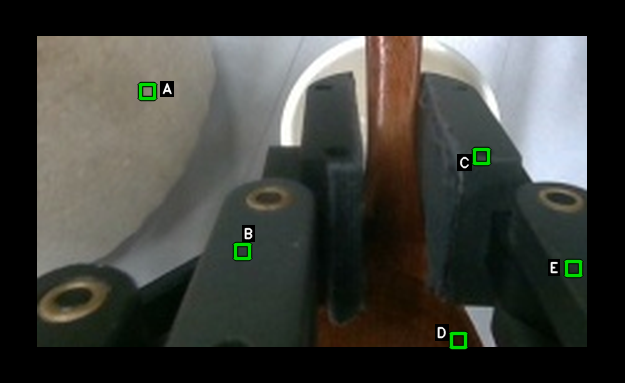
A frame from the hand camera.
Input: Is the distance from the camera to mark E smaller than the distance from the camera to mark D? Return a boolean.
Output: True
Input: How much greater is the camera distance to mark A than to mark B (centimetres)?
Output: Mark A is farther by 10.0 cm.
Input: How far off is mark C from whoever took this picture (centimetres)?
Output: Around 8.3 cm.
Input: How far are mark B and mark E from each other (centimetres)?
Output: I get 4.1 cm.
